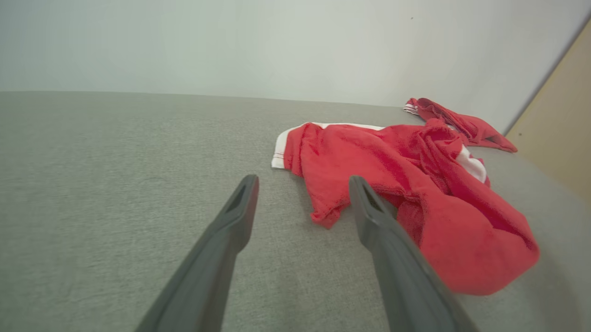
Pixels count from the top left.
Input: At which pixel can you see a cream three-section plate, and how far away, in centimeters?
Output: The camera can't see the cream three-section plate from here.
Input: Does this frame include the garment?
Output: yep
